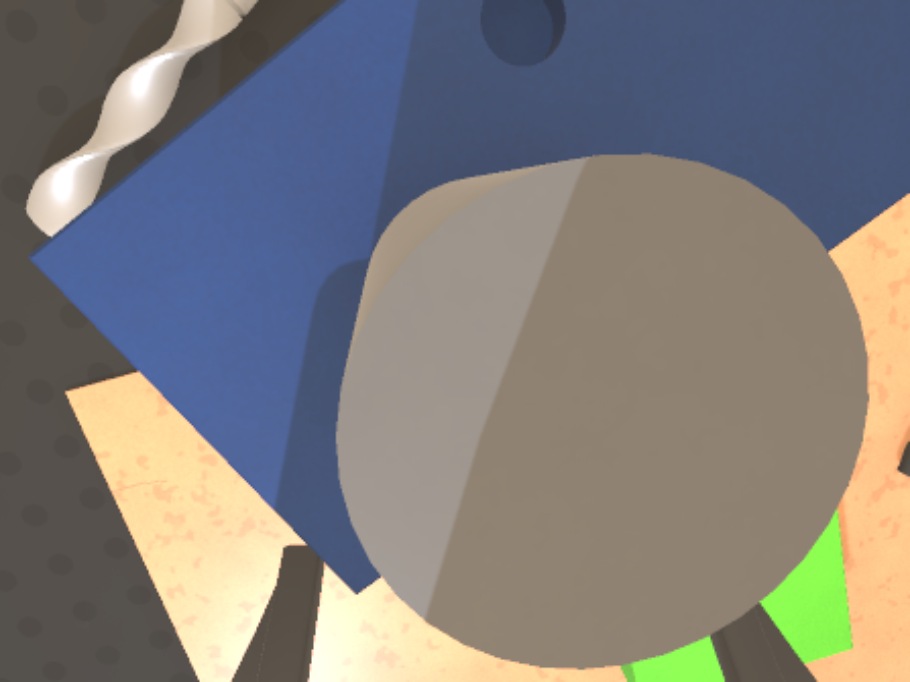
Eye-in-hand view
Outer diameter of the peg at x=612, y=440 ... 1 inch
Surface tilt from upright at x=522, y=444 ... 90°
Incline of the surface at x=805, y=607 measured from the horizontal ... 0°
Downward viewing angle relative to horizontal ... 76°
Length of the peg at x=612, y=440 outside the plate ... 2 inches
